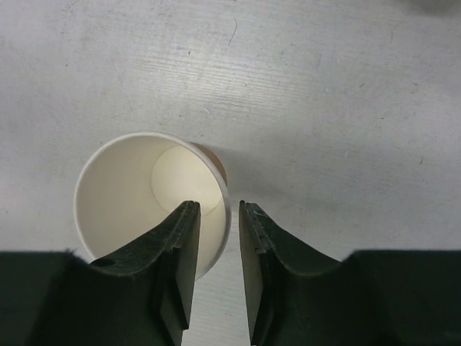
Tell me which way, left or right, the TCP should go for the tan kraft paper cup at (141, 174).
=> From what I can see, left.
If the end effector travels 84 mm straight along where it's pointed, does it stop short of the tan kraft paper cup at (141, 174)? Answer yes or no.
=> no
